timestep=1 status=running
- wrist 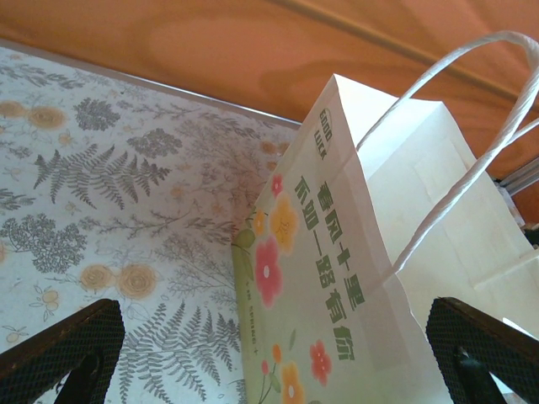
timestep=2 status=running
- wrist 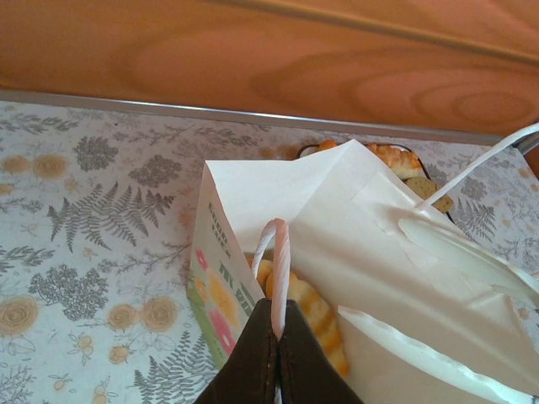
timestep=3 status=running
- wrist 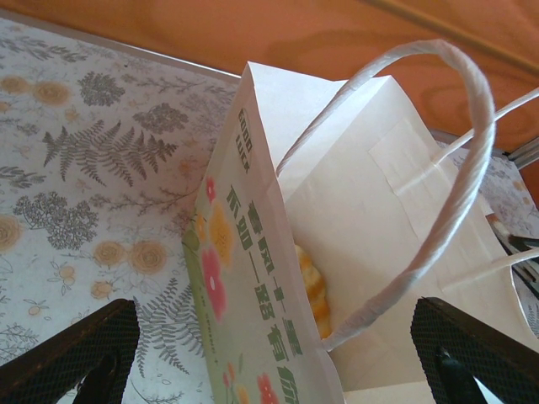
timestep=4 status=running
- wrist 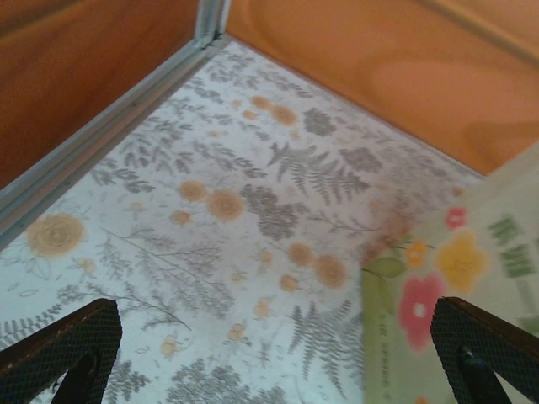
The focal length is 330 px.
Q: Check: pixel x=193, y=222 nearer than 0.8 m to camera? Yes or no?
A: yes
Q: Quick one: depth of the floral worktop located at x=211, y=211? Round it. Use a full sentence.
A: By my estimate, the floral worktop located at x=211, y=211 is 0.38 m from the camera.
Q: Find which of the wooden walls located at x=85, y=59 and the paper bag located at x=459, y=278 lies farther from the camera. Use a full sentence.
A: Of the wooden walls located at x=85, y=59 and the paper bag located at x=459, y=278, the more remote from the camera is the wooden walls.
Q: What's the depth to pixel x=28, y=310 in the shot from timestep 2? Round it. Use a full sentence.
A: The depth of pixel x=28, y=310 in the shot from timestep 2 is 0.35 m.
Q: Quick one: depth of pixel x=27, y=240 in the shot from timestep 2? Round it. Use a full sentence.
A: By my estimate, pixel x=27, y=240 in the shot from timestep 2 is 0.39 m from the camera.
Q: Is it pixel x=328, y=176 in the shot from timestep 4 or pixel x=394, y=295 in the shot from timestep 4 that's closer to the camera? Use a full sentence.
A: Of pixel x=328, y=176 in the shot from timestep 4 and pixel x=394, y=295 in the shot from timestep 4, the one in front from the camera's view is pixel x=394, y=295 in the shot from timestep 4.
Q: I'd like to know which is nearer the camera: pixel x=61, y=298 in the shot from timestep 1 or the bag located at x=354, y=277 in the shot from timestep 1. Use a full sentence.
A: Between pixel x=61, y=298 in the shot from timestep 1 and the bag located at x=354, y=277 in the shot from timestep 1, the one closer to the camera is the bag located at x=354, y=277 in the shot from timestep 1.
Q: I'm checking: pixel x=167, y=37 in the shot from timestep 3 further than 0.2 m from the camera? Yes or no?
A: yes
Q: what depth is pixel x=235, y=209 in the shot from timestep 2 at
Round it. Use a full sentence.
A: The camera sees pixel x=235, y=209 in the shot from timestep 2 at a depth of 0.25 m.
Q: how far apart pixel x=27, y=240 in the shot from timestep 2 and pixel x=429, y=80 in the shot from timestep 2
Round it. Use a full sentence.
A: The direct distance between pixel x=27, y=240 in the shot from timestep 2 and pixel x=429, y=80 in the shot from timestep 2 works out to 0.70 m.
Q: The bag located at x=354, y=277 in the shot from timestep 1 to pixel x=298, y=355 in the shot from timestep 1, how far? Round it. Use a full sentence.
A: The real-world distance between the bag located at x=354, y=277 in the shot from timestep 1 and pixel x=298, y=355 in the shot from timestep 1 is approximately 0.10 m.
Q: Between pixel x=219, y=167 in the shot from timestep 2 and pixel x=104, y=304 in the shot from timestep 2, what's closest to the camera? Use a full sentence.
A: Comparing how far pixel x=219, y=167 in the shot from timestep 2 and pixel x=104, y=304 in the shot from timestep 2 are from the camera, the nearer is pixel x=219, y=167 in the shot from timestep 2.
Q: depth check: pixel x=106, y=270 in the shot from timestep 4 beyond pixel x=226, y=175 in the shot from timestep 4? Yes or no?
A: no
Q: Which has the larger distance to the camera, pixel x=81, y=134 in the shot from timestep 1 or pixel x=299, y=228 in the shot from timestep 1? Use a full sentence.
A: Comparing pixel x=299, y=228 in the shot from timestep 1 and pixel x=81, y=134 in the shot from timestep 1, the more distant object is pixel x=81, y=134 in the shot from timestep 1.
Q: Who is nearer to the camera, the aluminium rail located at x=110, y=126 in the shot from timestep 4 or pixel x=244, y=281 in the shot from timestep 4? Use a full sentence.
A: Of the aluminium rail located at x=110, y=126 in the shot from timestep 4 and pixel x=244, y=281 in the shot from timestep 4, nearest the camera position is pixel x=244, y=281 in the shot from timestep 4.
